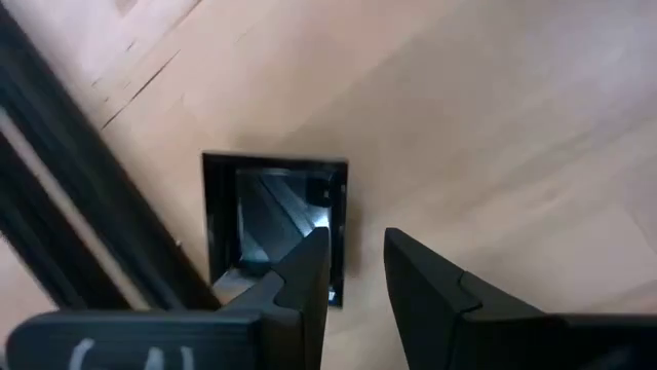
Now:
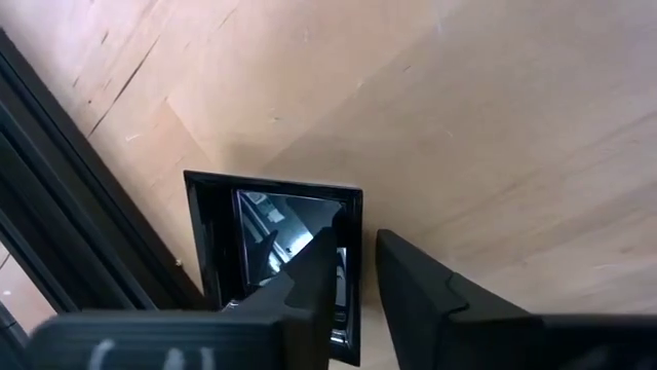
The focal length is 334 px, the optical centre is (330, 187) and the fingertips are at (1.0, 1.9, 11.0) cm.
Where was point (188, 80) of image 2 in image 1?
[205, 82]
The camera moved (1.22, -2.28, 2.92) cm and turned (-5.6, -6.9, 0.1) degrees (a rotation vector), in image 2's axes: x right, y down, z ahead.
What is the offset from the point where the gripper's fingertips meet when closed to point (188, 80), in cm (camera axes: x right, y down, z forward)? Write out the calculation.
Same point in image 1: (205, 82)
Lens distortion: small
Corrected for the turn = (205, 82) rotated by (5.6, 6.9, -0.1) degrees = (245, 50)
Disparity in x = 245 - 188 = 57 px
Pixels from centre = 245 - 330 = -85 px
Depth = (focal length × move right - pixels from centre × move ahead) / disparity = (334 × 1.22 - (-85) × 2.92) / 57 = (407.48 - (-248.2)) / 57 = 655.68 / 57 = 11.5 cm
Right of the camera = (x - centre x) × depth / focal length = (188 - 330) × 11.5 / 334 = -4.9 cm
Down from the camera = (y - centre y) × depth / focal length = (80 - 187) × 11.5 / 334 = -3.7 cm
Offset = (right, down, depth) - fingertips = (-4.9, -3.7, 11.5) - (1.0, 1.9, 11.0) = (-5.9, -5.6, 0.5) cm
Between the fingers? no
